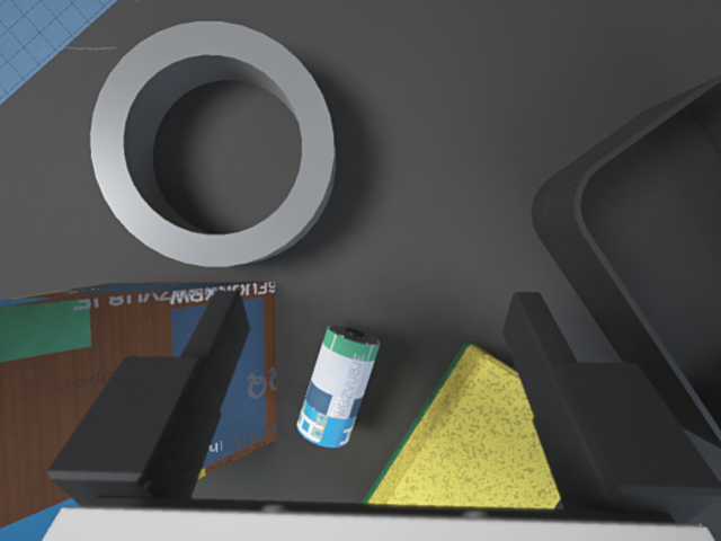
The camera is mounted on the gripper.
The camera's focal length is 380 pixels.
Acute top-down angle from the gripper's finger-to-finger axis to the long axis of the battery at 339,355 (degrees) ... 72
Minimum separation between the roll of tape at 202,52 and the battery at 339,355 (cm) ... 4.2
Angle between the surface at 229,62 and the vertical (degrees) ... 1
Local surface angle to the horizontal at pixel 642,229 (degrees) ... 0
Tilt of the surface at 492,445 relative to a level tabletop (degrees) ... 0
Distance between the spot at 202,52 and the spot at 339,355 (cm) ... 14.2
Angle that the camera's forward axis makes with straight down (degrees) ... 4
